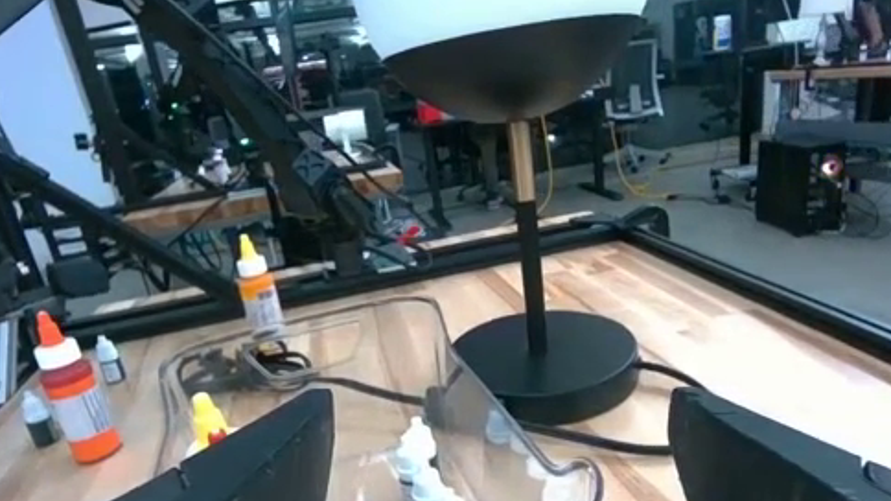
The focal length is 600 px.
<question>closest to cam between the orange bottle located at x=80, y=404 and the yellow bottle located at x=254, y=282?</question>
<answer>orange bottle</answer>
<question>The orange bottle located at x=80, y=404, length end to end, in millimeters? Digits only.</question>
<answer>120</answer>
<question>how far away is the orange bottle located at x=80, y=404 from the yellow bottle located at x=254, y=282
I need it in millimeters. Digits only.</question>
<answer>197</answer>
